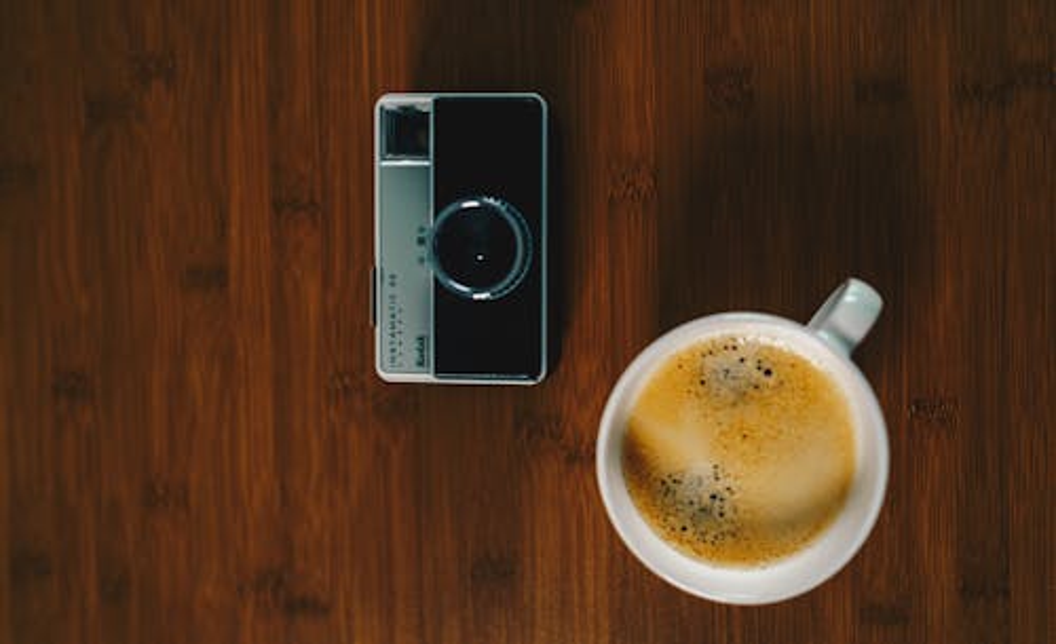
(1) Give me the width of the camera lens at <480, 248>, please. Report lengths in m.
Solution: I'd put it at 0.036 meters.
(2) Report the longest visible dimension of the camera at <461, 237>. Report lengths in m.
Solution: around 0.104 meters
(3) Estimate the white ceramic mug at <869, 452>'s real width, not how big it looks in the image. Report lengths in m.
Solution: 0.095 meters or so.
(4) Quick check: the mug rim at <693, 564> wider than 0.05 meters? Answer yes or no.
Solution: yes
